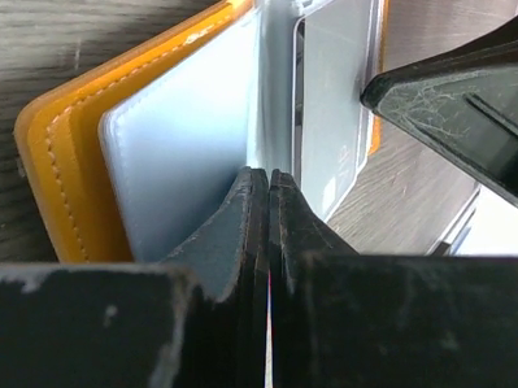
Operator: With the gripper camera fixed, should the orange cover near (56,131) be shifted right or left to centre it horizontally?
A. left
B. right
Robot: B
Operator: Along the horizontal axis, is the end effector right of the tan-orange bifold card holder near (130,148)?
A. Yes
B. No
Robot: A
